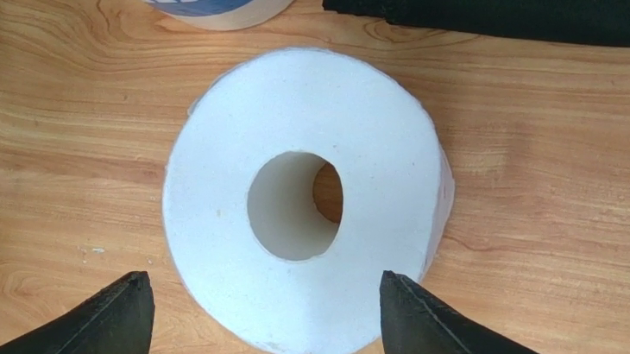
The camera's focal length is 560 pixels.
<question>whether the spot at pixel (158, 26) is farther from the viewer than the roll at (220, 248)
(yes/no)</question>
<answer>yes</answer>
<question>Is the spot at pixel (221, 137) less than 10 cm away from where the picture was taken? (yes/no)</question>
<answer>no</answer>
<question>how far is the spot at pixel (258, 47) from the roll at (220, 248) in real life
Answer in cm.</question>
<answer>15.1 cm</answer>
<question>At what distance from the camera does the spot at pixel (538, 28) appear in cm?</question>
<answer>27.9 cm</answer>
